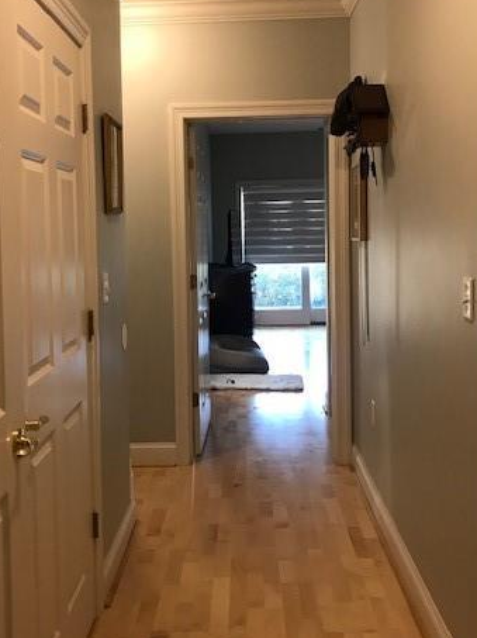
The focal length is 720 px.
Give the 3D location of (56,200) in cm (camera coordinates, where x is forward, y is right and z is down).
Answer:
(208, -53, -35)

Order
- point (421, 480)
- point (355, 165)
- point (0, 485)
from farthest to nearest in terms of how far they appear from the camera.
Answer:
point (355, 165), point (421, 480), point (0, 485)

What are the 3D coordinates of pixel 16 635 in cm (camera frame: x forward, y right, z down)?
(168, -51, 72)

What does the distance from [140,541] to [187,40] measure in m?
2.61

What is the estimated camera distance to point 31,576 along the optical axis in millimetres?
1815

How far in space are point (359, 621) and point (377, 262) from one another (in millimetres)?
1465

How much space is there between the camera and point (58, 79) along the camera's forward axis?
82.6 inches

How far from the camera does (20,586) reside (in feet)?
5.61

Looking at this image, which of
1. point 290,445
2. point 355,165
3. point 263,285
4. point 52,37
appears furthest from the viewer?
point 263,285

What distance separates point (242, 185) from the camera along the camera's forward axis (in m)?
9.15

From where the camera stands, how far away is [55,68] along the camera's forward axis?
2069mm

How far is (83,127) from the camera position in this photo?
7.91ft

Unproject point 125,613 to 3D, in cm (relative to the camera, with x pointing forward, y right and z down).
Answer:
(265, -40, 105)

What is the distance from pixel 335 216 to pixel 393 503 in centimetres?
169

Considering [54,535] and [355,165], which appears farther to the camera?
[355,165]

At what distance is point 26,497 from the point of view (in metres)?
1.78

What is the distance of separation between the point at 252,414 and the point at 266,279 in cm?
452

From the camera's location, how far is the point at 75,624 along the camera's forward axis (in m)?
2.28

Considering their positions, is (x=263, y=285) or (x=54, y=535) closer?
(x=54, y=535)

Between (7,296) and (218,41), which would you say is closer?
(7,296)

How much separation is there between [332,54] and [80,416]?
2.57 metres

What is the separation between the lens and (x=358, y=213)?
3.62 m

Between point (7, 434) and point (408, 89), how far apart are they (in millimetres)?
1781
